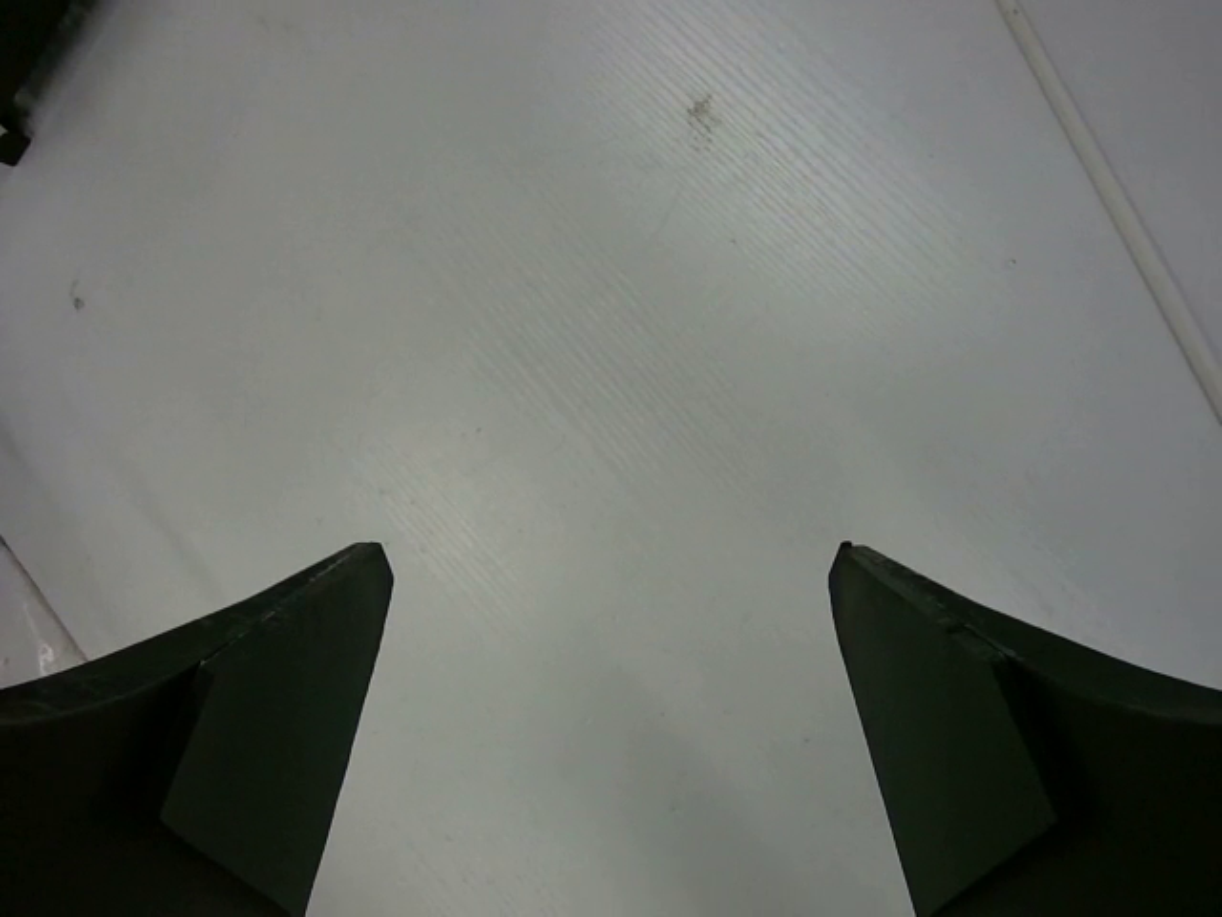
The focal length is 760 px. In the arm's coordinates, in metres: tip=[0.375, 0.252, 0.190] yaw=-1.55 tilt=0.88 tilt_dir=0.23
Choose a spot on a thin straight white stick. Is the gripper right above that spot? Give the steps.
Thin straight white stick: at (1165, 291)
Spot straight below the gripper: (715, 502)
Error right in the image ≈ 0.170 m
Error up in the image ≈ 0.080 m
Image right, in the arm's axes = (cos(yaw), sin(yaw)) = (cos(-1.55), sin(-1.55)) = (0.021, -1.000)
Image up, in the arm's axes = (-sin(yaw), cos(yaw)) = (1.000, 0.021)
Move = error right * image right + error up * image up = 0.170 * (0.021, -1.000) + 0.080 * (1.000, 0.021) = (0.084, -0.168) m
New position = tip + move = (0.375, 0.252) + (0.084, -0.168) = (0.459, 0.084) m
Length of the move = sqrt(0.084^2 + (-0.168)^2) = 0.188 m
Lined up (within 0.02 m)? 0.188 >= 0.02, so no
